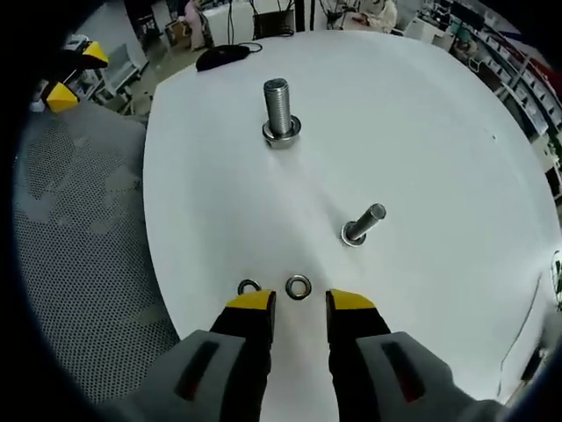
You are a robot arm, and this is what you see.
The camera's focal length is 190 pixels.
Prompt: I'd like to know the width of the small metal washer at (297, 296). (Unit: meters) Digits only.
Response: 0.019

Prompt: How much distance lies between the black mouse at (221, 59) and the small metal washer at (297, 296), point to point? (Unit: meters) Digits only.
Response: 0.397

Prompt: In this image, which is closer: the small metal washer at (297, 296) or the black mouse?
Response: small metal washer

